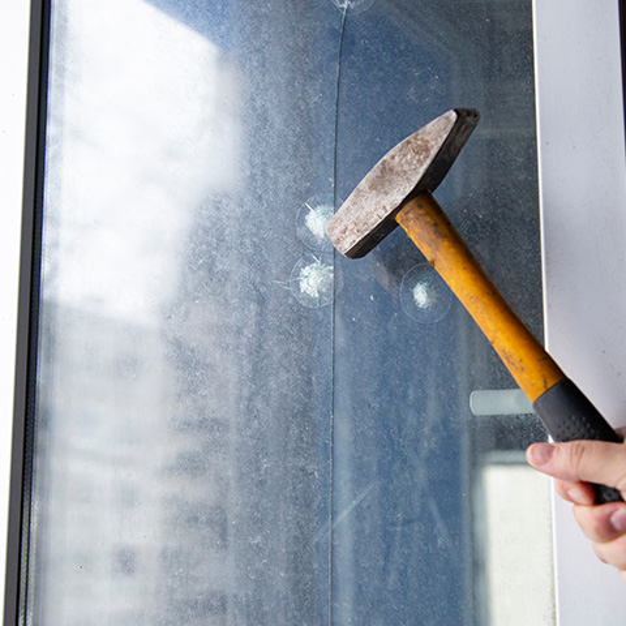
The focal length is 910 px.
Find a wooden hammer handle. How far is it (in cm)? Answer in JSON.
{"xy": [505, 330], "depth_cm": 55.7}
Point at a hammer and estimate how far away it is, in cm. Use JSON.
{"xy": [459, 269], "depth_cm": 57.8}
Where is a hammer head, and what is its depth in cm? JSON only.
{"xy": [399, 181], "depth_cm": 59.3}
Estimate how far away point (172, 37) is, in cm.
74.8
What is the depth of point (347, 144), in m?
0.680
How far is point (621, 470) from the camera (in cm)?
51.0
